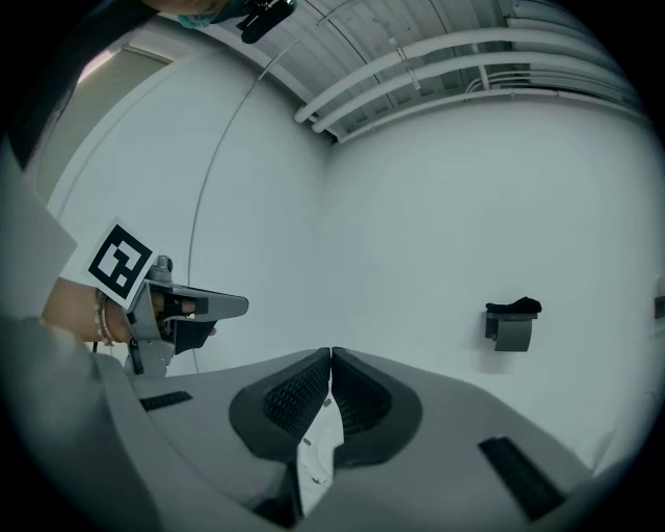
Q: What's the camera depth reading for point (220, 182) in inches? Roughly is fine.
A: approx. 26 inches
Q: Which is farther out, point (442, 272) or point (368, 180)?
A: point (368, 180)
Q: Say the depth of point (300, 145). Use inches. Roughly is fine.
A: approx. 45 inches
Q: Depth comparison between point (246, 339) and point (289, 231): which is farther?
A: point (289, 231)
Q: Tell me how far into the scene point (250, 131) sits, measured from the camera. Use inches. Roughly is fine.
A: approx. 30 inches
